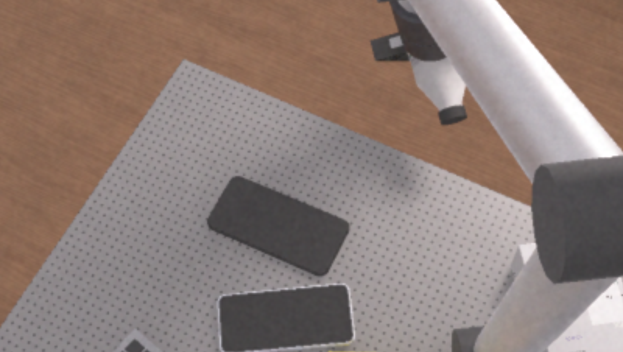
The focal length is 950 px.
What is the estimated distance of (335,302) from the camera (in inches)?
41.42

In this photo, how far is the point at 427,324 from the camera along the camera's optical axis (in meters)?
1.045

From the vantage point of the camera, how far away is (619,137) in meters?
2.085

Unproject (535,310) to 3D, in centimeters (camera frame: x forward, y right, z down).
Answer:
(66.5, 15.5, 9.4)

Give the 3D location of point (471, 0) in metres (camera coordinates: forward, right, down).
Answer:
(0.710, 0.116, -0.127)

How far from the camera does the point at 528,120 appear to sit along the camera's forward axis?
59.4 cm

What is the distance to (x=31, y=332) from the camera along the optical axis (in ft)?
3.463

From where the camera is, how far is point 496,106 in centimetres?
62.9

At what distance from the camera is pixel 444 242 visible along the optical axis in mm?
1092

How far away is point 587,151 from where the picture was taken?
1.811 feet

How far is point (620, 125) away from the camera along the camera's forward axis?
2.099 metres

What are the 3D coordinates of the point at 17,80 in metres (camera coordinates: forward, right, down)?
(2.218, -0.692, -0.226)
